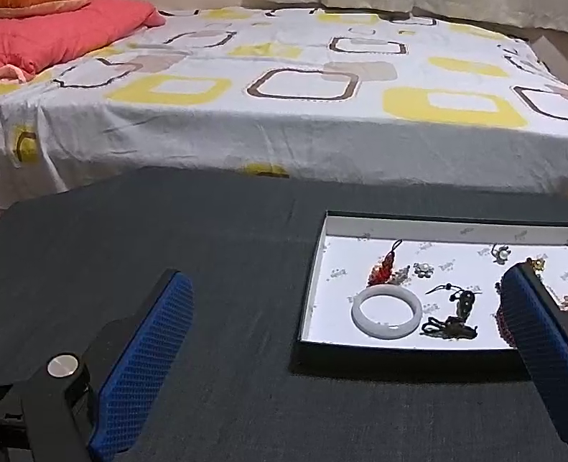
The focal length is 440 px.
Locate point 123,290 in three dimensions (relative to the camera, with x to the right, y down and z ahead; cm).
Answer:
(-18.0, 7.1, 46.9)

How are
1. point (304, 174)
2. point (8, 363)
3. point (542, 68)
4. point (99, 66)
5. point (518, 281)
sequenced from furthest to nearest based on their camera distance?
point (542, 68)
point (99, 66)
point (304, 174)
point (8, 363)
point (518, 281)

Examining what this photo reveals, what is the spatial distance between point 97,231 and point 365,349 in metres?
0.396

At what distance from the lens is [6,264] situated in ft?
1.611

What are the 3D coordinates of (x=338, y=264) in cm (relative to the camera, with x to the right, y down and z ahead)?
(6.1, 3.8, 49.5)

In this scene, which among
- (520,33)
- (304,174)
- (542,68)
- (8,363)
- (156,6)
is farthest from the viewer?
(156,6)

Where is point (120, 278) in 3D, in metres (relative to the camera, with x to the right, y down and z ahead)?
(-0.188, 0.059, 0.485)

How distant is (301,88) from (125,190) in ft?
1.339

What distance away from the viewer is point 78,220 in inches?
22.99

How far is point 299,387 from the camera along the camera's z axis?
1.188 feet

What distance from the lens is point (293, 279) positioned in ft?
1.599

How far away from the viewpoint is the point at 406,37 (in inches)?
54.48

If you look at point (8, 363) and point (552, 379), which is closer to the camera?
point (552, 379)

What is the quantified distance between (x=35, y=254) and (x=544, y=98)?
3.253 feet

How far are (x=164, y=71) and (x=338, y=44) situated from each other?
0.557m

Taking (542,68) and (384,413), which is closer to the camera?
(384,413)

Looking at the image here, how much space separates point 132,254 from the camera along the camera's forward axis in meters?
0.524

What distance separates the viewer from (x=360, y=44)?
1.221m

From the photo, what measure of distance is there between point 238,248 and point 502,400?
34.4 centimetres

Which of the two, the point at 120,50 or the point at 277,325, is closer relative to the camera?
the point at 277,325

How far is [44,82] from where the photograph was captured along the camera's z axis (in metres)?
0.953

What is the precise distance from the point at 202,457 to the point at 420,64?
3.364 feet

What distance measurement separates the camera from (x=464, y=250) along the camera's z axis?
1.636 feet
